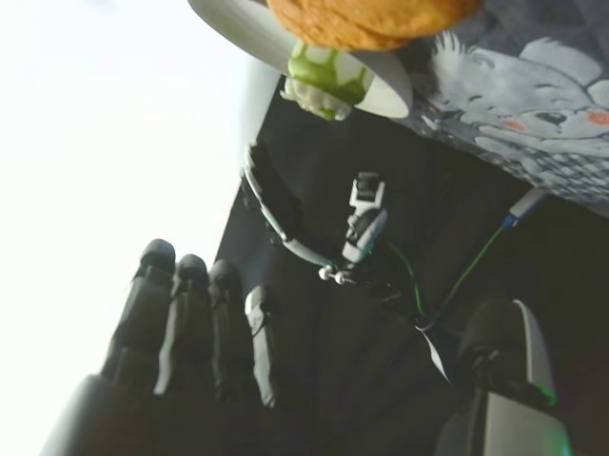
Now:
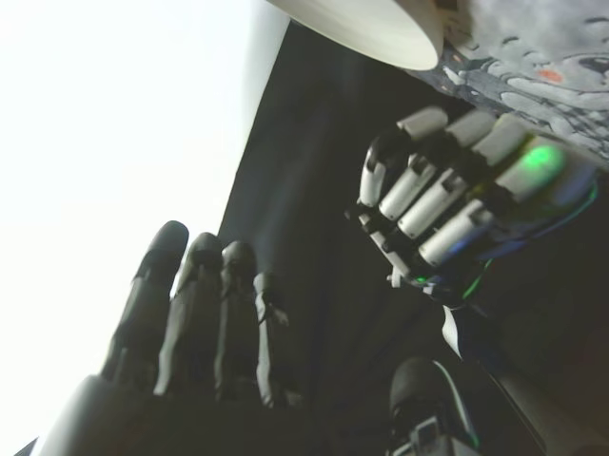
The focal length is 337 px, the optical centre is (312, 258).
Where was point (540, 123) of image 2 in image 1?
[513, 162]
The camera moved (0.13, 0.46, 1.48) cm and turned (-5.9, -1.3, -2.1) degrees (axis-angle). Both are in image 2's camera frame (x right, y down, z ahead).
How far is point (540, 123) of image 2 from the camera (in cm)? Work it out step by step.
In image 1: (513, 162)
Lens distortion: too large to triangulate
Estimated depth ~ 33.7 cm
